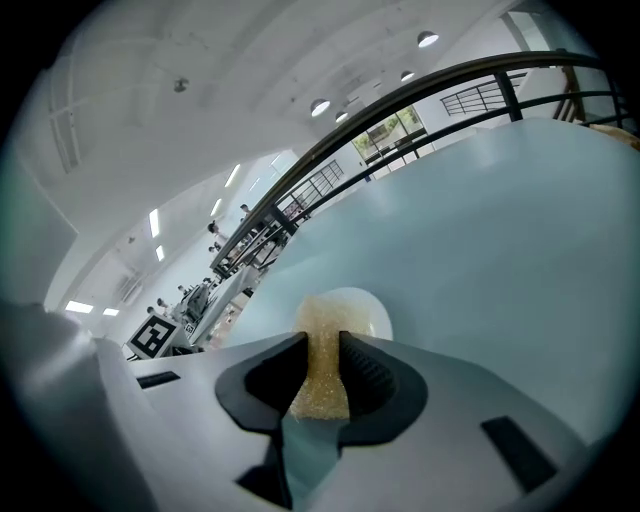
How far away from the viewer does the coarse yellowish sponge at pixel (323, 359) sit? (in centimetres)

10.0 centimetres.

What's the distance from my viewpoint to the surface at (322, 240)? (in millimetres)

447 millimetres.

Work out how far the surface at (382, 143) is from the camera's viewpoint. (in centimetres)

455.8 centimetres.

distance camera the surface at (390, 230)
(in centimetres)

26.9 centimetres.

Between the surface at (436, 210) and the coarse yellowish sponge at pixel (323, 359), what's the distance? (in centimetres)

27.7 centimetres.

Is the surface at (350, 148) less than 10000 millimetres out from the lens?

Yes.

